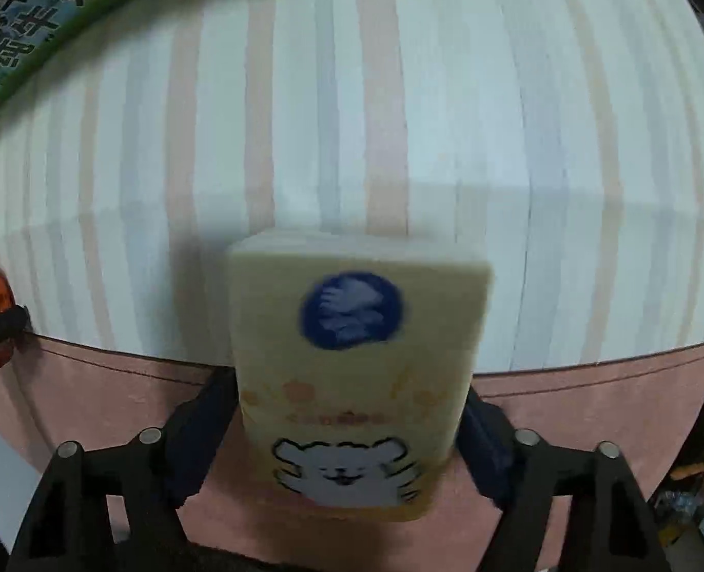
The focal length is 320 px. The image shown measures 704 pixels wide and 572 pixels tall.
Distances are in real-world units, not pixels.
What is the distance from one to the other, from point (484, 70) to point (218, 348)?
16.4cm

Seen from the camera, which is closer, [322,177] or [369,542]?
[322,177]

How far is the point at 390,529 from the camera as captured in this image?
0.148 m

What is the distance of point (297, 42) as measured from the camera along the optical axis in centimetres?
9.9

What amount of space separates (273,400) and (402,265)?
50mm

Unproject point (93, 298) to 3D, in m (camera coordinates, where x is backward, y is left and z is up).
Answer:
(-0.135, 0.146, -0.007)

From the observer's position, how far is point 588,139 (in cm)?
9.6

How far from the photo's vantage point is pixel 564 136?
9.8 cm

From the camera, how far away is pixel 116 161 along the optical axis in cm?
11.6

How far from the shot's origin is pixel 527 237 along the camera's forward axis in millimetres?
109

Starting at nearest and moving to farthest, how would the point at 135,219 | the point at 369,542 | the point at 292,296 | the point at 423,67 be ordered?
the point at 292,296 < the point at 423,67 < the point at 135,219 < the point at 369,542

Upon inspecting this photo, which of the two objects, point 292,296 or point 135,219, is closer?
point 292,296

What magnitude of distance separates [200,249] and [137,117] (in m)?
0.077

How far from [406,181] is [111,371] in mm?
191

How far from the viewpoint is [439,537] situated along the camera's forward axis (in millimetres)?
148

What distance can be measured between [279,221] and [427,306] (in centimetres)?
7.1

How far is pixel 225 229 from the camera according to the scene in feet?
0.391

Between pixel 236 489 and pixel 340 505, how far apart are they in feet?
0.321

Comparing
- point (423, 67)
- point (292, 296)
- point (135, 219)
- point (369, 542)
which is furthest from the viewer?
point (369, 542)

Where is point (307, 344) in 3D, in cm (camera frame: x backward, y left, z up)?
(-7.4, 1.1, -1.4)

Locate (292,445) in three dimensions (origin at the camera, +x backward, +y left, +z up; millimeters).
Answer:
(-86, 17, -48)

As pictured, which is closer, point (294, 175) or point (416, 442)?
point (416, 442)

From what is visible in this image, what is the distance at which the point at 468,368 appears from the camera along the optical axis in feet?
0.245
